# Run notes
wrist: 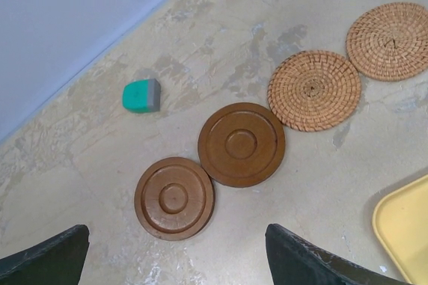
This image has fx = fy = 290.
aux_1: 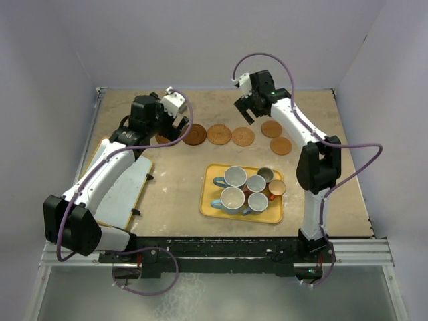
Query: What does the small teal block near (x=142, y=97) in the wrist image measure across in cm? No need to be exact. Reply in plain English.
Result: Maybe 6 cm.
